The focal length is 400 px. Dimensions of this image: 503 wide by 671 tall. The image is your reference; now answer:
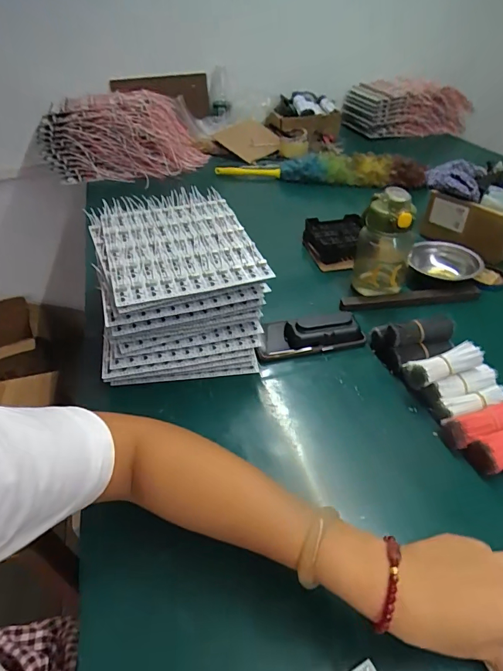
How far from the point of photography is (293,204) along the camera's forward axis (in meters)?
1.14

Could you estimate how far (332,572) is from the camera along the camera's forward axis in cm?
29.0

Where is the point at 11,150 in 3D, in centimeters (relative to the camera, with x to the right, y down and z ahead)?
(-67.6, -52.1, 112.0)

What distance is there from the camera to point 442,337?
550mm

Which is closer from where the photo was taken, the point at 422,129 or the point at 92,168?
the point at 92,168

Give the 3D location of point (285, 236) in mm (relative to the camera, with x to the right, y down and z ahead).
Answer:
(109, -322, 1289)

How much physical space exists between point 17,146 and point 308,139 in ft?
2.72

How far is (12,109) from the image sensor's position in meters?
1.01

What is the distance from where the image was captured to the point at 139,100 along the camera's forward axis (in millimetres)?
1105

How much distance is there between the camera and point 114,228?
0.59m

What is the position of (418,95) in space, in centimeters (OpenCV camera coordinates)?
(51.3, -73.6, 122.0)

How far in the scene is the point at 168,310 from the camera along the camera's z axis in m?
0.49

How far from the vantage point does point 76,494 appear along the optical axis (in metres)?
0.28

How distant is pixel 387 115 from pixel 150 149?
742 millimetres

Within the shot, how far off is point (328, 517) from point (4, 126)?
1.24 metres

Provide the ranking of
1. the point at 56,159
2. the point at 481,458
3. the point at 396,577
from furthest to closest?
the point at 56,159
the point at 481,458
the point at 396,577

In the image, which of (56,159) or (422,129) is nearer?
(56,159)

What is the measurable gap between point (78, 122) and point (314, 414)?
99.1 centimetres

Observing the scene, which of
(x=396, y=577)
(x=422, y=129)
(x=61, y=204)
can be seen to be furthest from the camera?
(x=422, y=129)

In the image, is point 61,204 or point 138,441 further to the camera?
point 61,204

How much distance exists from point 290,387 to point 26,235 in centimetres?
126.8

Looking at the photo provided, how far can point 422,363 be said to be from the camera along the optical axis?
489 mm

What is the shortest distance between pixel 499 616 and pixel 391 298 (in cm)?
47.3
